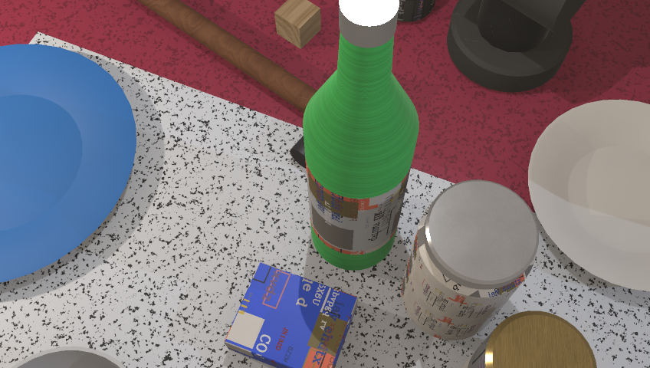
40 inches — is the jar near (x=468, y=258) closer than that to the camera? -> Yes
How far does the camera sit from the bottle near (x=359, y=142)? I need it in inches. -> Approximately 15.9 inches.
Pick the farther one: the block near (x=298, y=21) or the box near (x=291, y=320). -> The block, by depth.
Could you estimate how far pixel (x=435, y=183) is from the camera? I need it in inches. -> 24.5 inches from the camera.
Roughly how far is the box near (x=291, y=320) from the bottle near (x=359, y=142) in the actual scene? I need it in inches. -> Around 7.8 inches, point to point.
Quick one: depth of pixel (x=152, y=151)? I need it in inches. -> Approximately 25.3 inches.
Tell me by how much pixel (x=548, y=63) is farther from the camera than pixel (x=333, y=310). I need it in inches. -> Looks like 3.8 inches.
Kindly provide the distance between the block near (x=298, y=21) and the jar near (x=468, y=258). I need it in inches. -> About 13.3 inches, straight-line.
